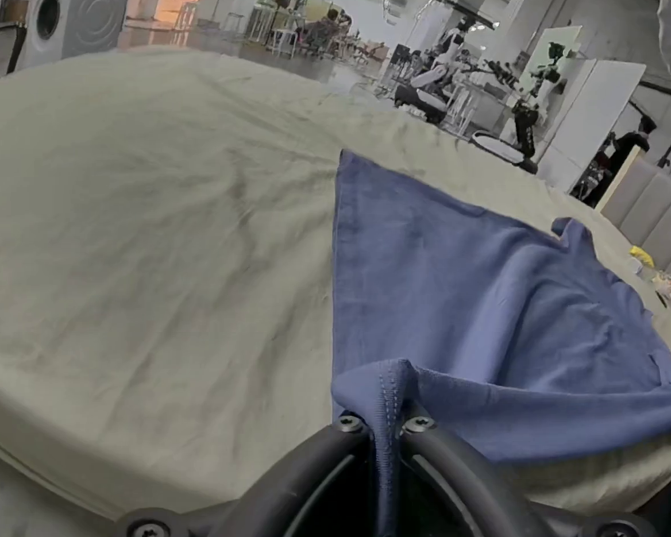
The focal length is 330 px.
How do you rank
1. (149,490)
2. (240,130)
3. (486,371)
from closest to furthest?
(149,490) → (486,371) → (240,130)

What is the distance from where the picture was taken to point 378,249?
1.008ft

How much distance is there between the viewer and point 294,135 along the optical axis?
19.25 inches

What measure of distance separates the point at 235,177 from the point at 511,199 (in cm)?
61.2

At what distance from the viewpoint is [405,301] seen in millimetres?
262

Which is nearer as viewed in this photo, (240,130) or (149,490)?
(149,490)

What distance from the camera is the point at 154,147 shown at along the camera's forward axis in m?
0.334

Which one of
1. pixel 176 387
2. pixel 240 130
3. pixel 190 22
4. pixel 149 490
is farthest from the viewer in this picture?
pixel 190 22

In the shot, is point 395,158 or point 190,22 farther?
point 190,22

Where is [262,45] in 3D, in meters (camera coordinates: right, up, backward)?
(-1.479, 4.035, -5.026)

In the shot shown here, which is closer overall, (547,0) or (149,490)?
(149,490)

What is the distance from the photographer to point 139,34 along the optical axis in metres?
3.741

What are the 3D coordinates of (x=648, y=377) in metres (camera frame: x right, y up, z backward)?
(0.405, -0.152, -0.280)

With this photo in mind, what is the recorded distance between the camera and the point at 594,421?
0.553 ft

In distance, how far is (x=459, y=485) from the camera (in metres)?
0.063

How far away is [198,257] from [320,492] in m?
0.202

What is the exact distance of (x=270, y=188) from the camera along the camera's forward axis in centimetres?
33.8

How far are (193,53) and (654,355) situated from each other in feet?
4.431

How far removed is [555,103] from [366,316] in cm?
442.4

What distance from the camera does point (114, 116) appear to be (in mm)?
366

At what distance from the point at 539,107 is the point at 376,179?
112.33 inches

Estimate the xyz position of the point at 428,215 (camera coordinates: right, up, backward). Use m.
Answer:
(0.120, 0.069, -0.407)

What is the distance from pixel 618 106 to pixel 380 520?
3.406 m
